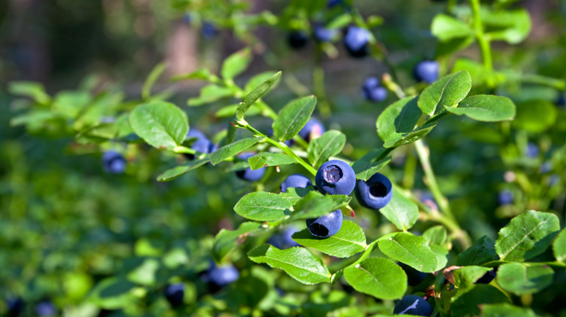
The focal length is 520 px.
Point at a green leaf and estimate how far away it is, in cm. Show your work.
Location: (292, 263)
Edge pixels: (249, 251), (330, 275)
Apparent size = sqrt((330 - 249)^2 + (275 - 251)^2) = 84 px
True size ≈ 1.7 cm
Distance from the camera = focal length * true size / apparent size = 520 * 1.7 / 84 = 10.5 cm
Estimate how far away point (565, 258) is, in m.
0.094
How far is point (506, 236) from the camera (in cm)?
10.1
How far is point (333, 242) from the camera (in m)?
0.106
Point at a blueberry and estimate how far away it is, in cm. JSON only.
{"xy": [335, 178], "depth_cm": 10.2}
